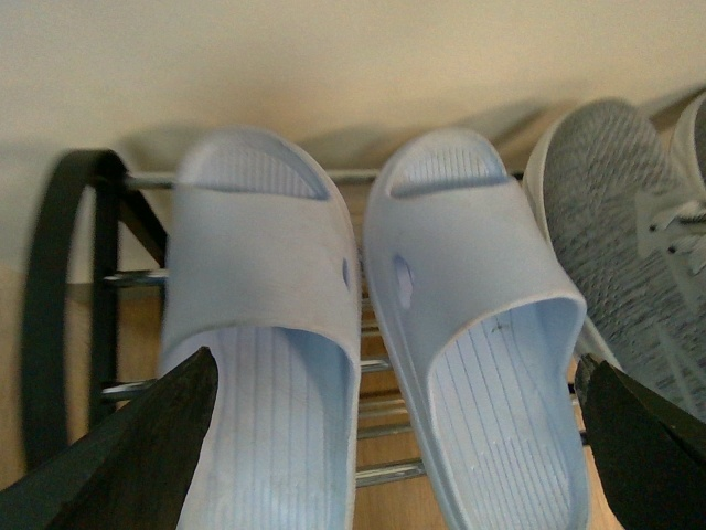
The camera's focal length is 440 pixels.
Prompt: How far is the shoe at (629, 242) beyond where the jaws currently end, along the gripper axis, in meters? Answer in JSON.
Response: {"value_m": 0.127}

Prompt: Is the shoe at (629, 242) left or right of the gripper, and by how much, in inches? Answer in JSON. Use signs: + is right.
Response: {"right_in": 5.3}

